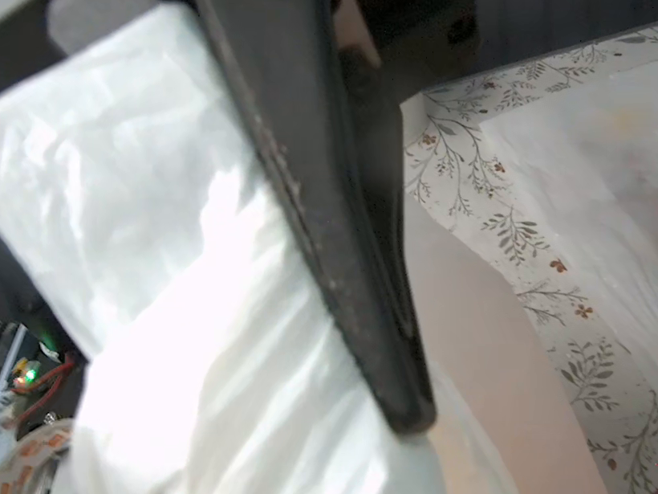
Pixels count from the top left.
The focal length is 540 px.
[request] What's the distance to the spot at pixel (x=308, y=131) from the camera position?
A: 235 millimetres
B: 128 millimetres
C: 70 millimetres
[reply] C: 70 millimetres
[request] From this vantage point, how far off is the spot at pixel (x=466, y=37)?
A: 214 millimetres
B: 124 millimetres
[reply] B: 124 millimetres
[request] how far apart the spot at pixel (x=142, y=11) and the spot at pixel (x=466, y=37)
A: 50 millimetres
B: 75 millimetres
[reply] B: 75 millimetres
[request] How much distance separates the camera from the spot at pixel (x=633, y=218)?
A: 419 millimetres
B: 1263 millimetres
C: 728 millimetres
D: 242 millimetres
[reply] A: 419 millimetres
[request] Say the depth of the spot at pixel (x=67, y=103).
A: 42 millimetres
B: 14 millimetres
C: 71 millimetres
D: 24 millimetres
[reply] C: 71 millimetres
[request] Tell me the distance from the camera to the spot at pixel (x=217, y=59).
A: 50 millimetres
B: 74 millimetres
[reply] B: 74 millimetres
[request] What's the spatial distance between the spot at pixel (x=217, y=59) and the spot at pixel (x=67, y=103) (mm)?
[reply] 19 millimetres.
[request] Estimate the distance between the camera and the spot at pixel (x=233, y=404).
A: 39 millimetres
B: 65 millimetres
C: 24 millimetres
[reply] B: 65 millimetres
